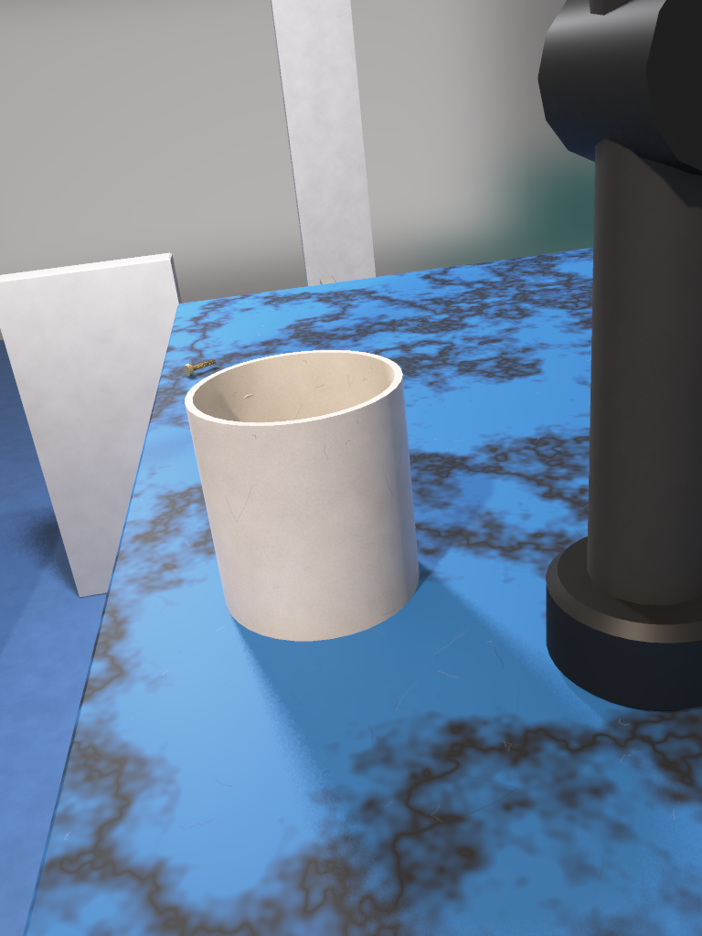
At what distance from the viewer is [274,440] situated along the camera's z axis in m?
0.29

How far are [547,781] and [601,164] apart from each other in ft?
0.59

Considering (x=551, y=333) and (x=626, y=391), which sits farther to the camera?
(x=551, y=333)

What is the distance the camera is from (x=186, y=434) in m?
0.54

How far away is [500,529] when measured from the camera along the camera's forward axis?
38.8cm

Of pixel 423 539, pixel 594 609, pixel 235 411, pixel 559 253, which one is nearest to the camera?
pixel 594 609

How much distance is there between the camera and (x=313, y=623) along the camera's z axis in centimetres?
32.1

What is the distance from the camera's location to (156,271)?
171.1 cm

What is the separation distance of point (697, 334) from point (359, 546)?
14.3 centimetres

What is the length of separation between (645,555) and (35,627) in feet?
6.17

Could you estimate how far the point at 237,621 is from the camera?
342mm

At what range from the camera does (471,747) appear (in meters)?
0.26

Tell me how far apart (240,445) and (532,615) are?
13.4 cm

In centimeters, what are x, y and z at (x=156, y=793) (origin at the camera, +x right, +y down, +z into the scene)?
(-6.2, 10.4, 26.1)

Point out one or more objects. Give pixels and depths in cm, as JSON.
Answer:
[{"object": "mug", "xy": [308, 491], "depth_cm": 29.7}]

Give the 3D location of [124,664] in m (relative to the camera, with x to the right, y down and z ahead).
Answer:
(-0.090, 0.078, 0.323)

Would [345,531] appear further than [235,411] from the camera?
No

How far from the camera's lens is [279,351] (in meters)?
0.70
